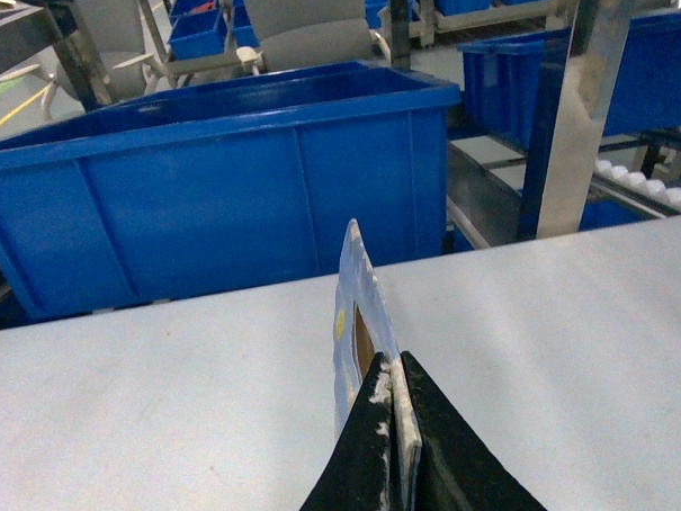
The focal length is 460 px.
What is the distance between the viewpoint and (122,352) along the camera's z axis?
35.5 centimetres

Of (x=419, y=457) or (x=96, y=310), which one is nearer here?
(x=419, y=457)

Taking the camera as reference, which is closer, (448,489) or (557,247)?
(448,489)

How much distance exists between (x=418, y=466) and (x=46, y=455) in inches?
12.04

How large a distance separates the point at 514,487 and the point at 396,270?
1.041 ft

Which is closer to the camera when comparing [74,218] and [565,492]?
[565,492]

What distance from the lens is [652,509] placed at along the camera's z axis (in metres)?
0.216

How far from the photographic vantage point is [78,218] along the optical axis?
424mm

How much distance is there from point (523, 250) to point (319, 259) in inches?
7.59

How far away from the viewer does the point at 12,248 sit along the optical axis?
43.7 cm

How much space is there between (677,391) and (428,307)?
163 mm

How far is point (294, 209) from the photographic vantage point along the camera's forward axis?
0.434 m

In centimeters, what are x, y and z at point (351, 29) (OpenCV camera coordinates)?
(4.2, -80.5, 163.5)

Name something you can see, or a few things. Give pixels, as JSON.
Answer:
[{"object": "bag", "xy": [351, 310]}]

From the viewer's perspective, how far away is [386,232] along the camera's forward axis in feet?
1.487

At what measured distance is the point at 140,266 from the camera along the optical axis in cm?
45.1

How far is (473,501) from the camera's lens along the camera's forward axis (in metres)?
0.061

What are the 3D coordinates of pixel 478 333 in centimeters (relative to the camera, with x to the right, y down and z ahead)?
(9.9, 5.6, 32.0)
